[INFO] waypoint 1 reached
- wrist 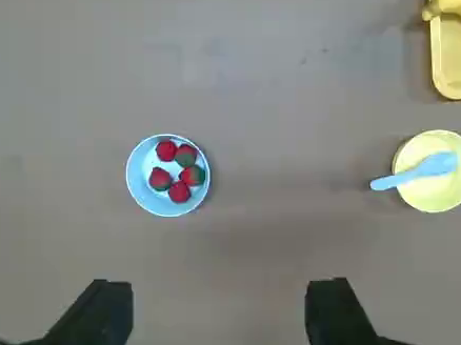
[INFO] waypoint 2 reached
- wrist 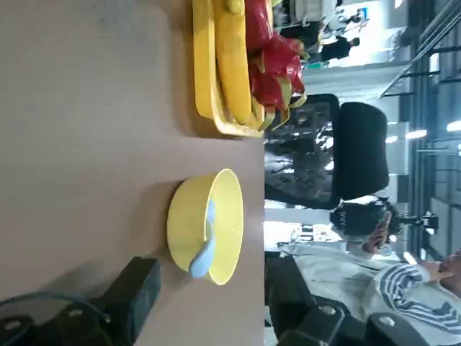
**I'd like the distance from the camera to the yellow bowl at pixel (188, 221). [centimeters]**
The yellow bowl at pixel (188, 221) sits about 24.8 cm away.

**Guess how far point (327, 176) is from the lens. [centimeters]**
Maybe 119.7 cm.

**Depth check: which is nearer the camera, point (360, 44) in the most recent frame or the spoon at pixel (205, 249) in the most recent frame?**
The spoon at pixel (205, 249) in the most recent frame is closest.

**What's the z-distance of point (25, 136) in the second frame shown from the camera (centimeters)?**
14.2 cm from the camera.

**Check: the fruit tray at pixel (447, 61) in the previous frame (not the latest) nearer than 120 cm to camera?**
yes

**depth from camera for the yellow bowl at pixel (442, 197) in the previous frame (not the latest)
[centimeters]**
I'd say 58.5 cm.

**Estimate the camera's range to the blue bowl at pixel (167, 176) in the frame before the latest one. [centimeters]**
Looks like 60.6 cm.

